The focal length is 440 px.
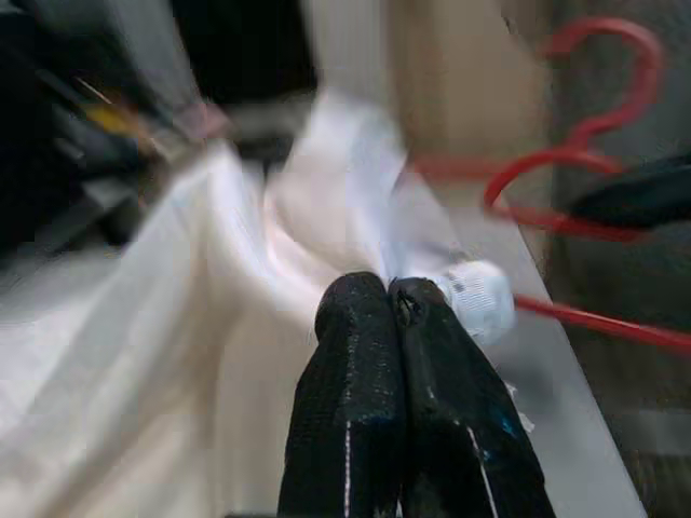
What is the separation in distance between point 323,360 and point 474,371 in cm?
2.3

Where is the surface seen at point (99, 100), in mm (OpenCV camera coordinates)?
(-542, -347, 947)

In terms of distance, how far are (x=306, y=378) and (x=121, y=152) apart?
104.5cm

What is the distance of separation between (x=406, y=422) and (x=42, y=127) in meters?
1.04

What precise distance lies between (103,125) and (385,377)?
1.06 meters

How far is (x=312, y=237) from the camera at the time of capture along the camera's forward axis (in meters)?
0.12

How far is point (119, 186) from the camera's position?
91.7 centimetres

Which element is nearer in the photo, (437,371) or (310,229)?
(437,371)

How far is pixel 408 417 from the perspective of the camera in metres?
0.06

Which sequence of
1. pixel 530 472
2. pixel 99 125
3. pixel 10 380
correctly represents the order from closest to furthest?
pixel 530 472, pixel 10 380, pixel 99 125

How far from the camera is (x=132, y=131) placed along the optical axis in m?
0.99

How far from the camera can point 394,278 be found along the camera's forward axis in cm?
9.5

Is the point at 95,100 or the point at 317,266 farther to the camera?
the point at 95,100

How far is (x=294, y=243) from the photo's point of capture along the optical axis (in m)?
0.13

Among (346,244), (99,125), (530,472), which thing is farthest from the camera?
(99,125)

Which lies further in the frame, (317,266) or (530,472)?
(317,266)

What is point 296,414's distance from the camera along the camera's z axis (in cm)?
6.2

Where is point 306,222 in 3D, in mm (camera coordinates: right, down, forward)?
(-13, -11, 127)

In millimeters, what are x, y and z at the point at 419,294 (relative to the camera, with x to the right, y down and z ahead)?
(13, 6, 83)

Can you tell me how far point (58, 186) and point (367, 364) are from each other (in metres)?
0.99

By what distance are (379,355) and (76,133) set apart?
1072mm

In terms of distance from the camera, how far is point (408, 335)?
0.232ft

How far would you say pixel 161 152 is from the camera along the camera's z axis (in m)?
1.02
